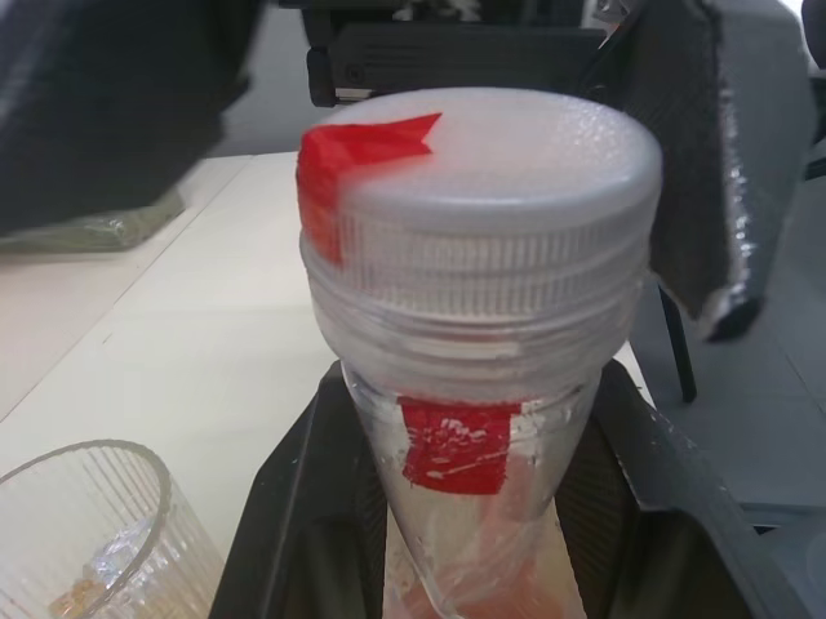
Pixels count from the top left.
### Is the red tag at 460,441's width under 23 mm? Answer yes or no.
yes

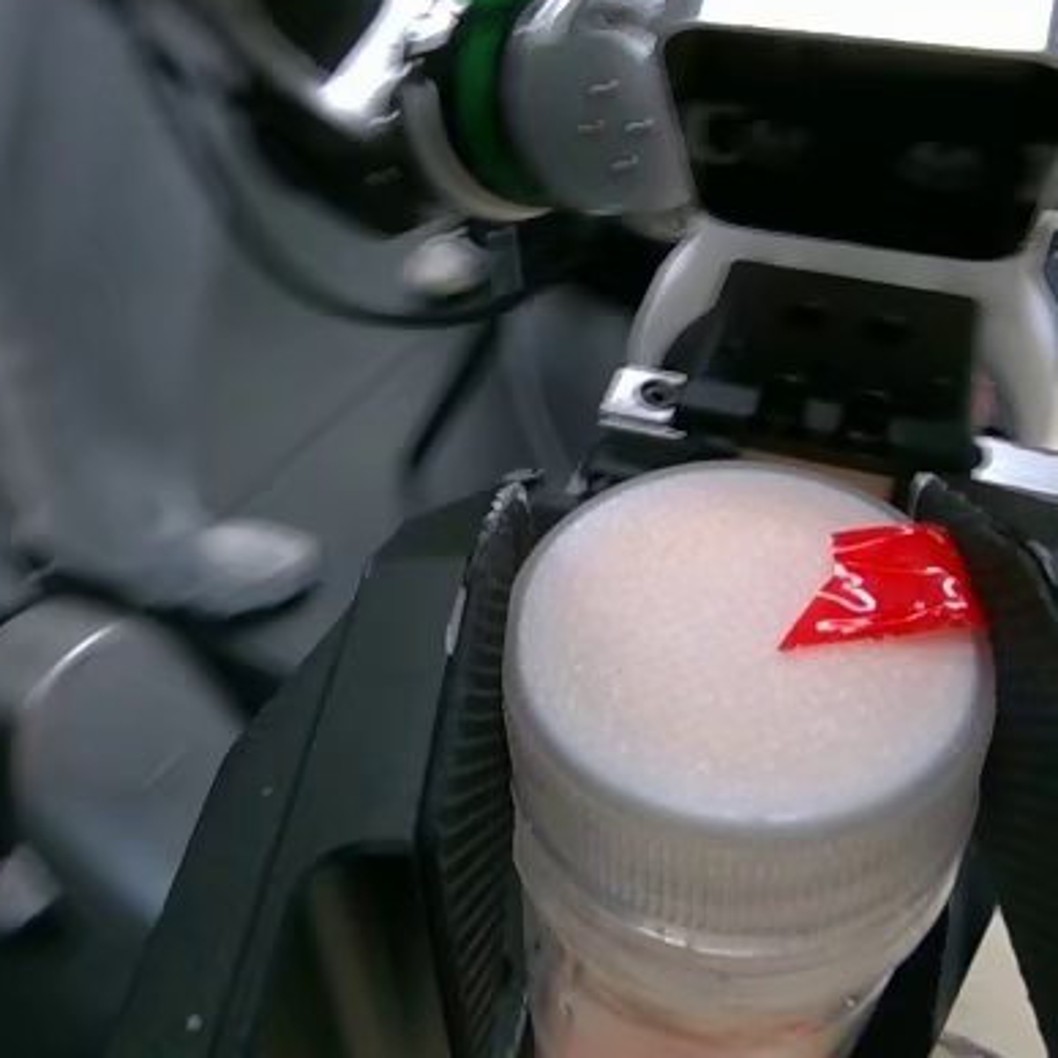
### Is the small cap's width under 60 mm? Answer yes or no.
yes

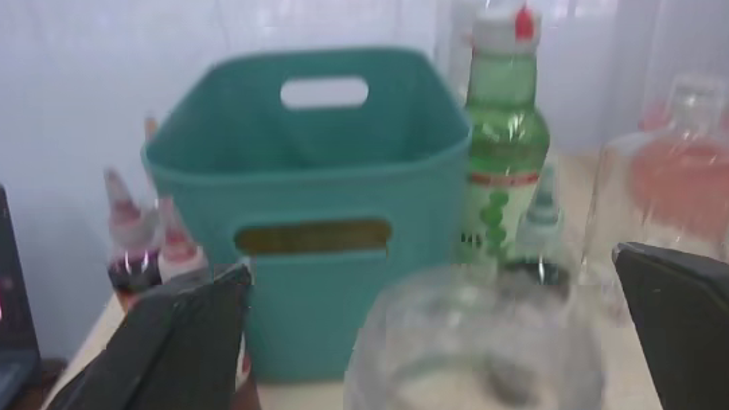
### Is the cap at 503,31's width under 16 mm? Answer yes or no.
no

